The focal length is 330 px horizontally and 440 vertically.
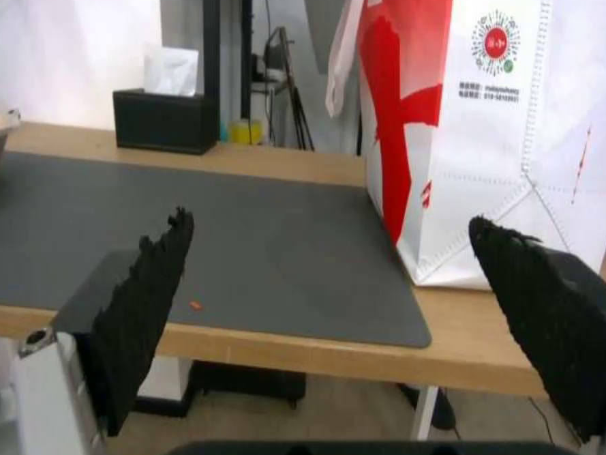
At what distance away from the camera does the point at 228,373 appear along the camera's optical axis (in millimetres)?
1344

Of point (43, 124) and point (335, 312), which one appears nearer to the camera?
point (335, 312)

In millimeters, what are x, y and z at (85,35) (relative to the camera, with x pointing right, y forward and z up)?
(-565, 855, 374)

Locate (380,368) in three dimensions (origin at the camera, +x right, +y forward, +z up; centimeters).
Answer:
(6.8, 29.1, -9.3)

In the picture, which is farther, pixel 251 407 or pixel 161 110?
pixel 251 407

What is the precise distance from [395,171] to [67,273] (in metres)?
0.362

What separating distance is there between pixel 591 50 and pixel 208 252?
41.9cm

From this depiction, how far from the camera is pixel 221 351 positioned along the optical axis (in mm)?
297

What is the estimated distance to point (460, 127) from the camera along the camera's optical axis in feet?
1.052

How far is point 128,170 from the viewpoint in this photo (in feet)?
2.037

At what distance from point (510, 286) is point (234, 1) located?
1323 millimetres

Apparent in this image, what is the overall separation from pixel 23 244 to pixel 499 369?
513 millimetres

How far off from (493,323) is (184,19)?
3.233ft

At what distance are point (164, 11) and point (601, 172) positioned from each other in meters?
0.931

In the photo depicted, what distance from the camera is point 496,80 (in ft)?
1.017

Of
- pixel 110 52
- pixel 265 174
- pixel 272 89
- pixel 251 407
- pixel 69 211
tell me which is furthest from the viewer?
pixel 272 89

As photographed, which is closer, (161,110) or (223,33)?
(161,110)

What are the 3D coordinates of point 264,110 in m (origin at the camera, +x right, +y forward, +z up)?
(-0.224, 1.927, 0.508)

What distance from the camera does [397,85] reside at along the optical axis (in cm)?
34.7

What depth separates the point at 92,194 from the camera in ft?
1.707

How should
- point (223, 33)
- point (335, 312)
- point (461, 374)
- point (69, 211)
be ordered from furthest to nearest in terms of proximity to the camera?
point (223, 33)
point (69, 211)
point (335, 312)
point (461, 374)

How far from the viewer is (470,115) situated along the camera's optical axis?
31.8 centimetres

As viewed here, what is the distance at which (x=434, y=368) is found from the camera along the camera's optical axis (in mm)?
286
